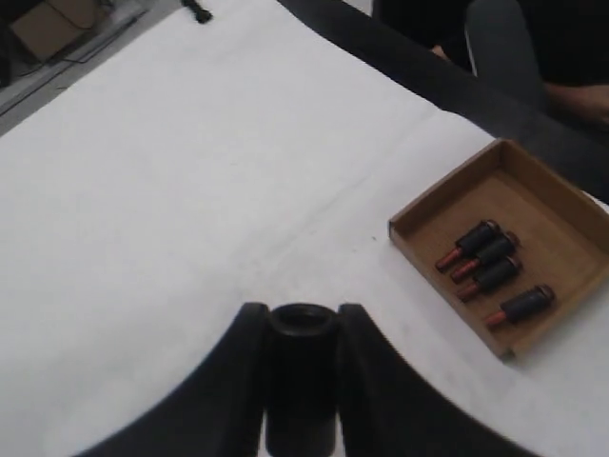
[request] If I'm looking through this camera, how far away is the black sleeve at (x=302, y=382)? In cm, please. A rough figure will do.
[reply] 10
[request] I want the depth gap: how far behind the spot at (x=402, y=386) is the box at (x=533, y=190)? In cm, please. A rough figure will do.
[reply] 41
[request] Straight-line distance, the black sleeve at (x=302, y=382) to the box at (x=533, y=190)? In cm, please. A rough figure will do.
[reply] 45
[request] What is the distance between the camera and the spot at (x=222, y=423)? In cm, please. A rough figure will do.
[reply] 7
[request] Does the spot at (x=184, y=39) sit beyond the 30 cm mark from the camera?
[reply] yes
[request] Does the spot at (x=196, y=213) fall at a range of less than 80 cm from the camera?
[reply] yes
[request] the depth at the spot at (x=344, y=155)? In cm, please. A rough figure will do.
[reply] 54
